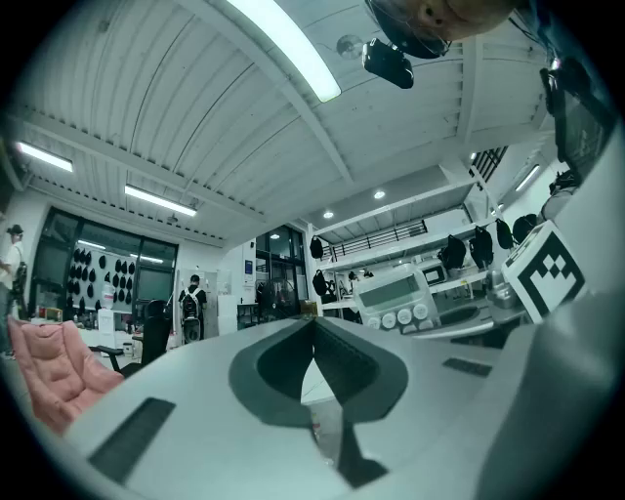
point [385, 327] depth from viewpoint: 0.16m
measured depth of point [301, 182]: 2.28m
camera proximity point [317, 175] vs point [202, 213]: point [317, 175]
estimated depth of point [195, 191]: 1.82m
